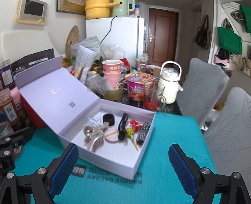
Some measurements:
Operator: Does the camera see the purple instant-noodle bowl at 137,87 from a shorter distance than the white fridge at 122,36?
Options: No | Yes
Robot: Yes
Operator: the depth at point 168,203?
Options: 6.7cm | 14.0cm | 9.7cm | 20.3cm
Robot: 20.3cm
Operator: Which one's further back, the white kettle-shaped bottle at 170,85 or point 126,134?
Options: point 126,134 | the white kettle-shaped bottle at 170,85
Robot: the white kettle-shaped bottle at 170,85
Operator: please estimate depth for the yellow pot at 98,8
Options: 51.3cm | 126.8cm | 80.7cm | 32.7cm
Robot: 80.7cm
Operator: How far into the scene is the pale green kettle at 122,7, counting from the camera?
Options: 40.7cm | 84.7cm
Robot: 84.7cm
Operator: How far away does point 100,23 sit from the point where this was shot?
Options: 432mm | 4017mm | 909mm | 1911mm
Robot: 909mm
